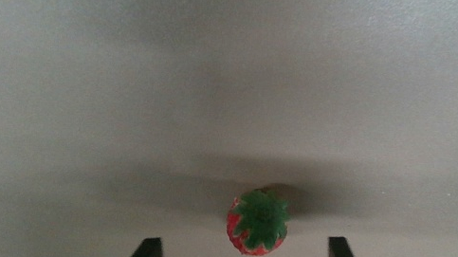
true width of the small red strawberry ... 0.028 m
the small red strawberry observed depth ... 0.177 m
